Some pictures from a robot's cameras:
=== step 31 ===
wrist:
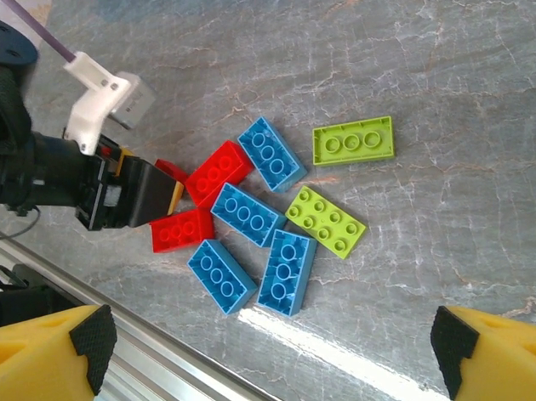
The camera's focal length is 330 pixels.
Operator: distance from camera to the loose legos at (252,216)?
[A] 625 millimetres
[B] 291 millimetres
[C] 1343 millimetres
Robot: B
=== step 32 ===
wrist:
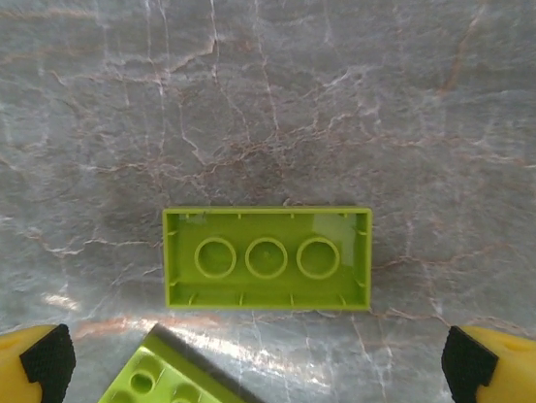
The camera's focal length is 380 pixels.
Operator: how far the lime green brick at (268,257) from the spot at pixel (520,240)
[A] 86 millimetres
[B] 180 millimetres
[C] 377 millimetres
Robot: A
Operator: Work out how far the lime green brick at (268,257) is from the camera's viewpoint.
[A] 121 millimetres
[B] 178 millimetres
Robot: A
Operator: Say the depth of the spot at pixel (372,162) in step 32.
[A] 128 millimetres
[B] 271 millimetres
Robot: A
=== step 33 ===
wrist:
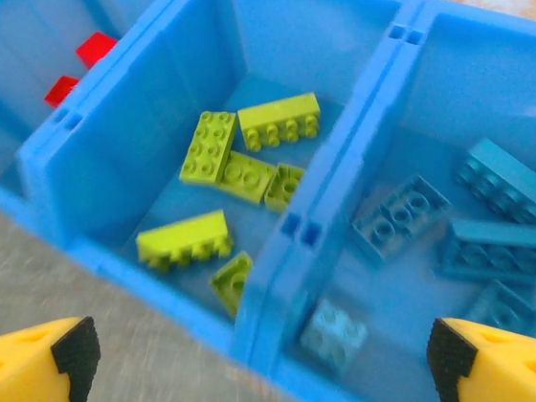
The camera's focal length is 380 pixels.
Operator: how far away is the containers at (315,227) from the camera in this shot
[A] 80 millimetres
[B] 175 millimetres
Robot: B
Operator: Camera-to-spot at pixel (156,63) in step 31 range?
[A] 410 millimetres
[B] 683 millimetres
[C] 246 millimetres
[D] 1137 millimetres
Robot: A
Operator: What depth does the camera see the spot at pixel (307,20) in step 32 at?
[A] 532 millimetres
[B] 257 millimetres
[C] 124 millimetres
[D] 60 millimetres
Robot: C
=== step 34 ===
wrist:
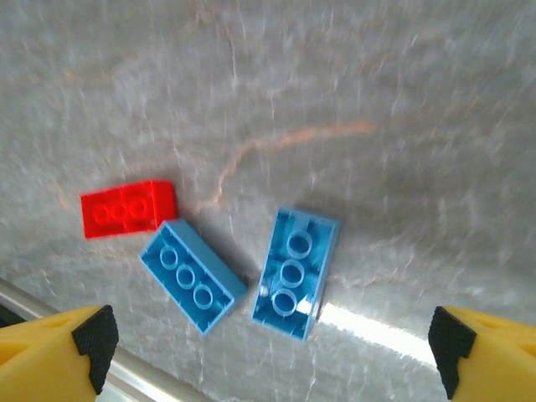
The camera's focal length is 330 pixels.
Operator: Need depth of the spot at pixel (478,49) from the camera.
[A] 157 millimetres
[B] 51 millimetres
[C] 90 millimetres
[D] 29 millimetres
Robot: A
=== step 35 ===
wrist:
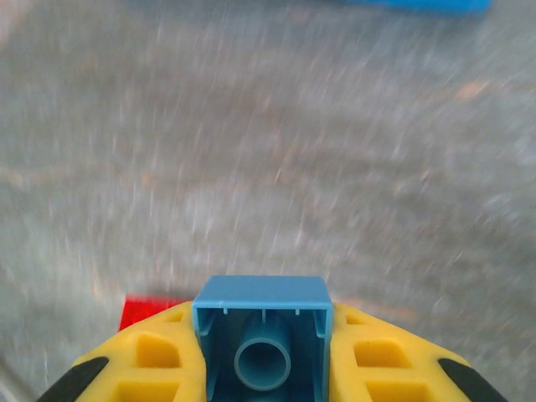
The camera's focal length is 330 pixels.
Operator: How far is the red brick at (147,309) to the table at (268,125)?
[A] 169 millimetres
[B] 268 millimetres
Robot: A
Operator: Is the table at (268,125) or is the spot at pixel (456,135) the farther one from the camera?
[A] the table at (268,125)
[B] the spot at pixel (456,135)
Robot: A
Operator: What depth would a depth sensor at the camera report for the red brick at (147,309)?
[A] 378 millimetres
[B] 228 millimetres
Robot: B
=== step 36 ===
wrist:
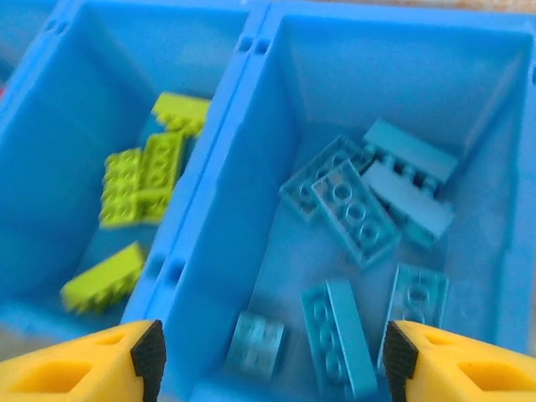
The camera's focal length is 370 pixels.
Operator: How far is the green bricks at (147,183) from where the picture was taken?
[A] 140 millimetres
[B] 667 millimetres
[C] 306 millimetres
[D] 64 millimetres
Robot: C
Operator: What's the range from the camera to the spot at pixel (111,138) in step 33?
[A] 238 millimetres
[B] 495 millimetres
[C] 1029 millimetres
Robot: A
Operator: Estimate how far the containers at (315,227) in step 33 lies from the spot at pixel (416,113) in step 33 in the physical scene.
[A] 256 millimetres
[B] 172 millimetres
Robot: B
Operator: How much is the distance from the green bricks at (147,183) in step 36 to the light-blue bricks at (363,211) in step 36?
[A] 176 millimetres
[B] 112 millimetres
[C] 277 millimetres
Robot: A
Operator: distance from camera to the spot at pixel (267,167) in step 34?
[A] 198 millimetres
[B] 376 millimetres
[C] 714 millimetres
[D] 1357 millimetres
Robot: A
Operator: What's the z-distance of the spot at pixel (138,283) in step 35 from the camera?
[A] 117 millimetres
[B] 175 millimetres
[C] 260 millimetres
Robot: C
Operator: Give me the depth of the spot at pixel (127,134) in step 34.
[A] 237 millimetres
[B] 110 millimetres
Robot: A
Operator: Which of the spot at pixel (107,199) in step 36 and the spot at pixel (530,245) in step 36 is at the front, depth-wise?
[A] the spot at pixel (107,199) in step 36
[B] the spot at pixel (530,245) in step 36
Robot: B
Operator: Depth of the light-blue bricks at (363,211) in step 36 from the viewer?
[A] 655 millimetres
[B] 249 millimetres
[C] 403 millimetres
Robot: B
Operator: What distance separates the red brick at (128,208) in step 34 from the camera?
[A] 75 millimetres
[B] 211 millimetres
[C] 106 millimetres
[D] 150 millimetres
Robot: B
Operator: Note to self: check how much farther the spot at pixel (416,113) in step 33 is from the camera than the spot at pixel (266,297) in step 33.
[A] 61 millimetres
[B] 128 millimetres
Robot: B
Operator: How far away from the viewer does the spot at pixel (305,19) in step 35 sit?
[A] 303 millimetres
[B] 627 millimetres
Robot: A
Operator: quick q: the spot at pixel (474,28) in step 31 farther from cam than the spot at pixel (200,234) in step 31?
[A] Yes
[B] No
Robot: B
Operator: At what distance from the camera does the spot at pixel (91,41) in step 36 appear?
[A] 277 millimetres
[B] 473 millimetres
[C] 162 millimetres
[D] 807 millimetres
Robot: A
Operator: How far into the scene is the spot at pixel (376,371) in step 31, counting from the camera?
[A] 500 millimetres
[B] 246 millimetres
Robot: B
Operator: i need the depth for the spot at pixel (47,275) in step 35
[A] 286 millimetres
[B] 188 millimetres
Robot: A
